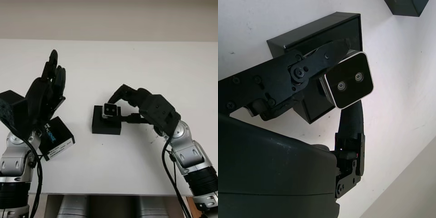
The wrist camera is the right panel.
- In terms of distance to the camera, which is greater: point (356, 190) or the box at (314, 32)? Tell me briefly.
- point (356, 190)
- how far away is the box at (314, 32) from point (242, 53)
Tell me briefly.
- About 0.066 m.
- I'm trying to tell which is farther from the camera, point (383, 153) or point (408, 72). Tell me briefly.
- point (383, 153)
- Out of point (427, 40) and point (242, 53), which one is the farther away? Tell me briefly.
- Point (427, 40) is the more distant one.
- How far is point (388, 31) from me, looking through this camera? Tell me briefly.
- Depth: 0.267 m.
- Determine the distance from point (427, 40) to point (403, 101). Tell me briefly.
- I get 0.129 m.
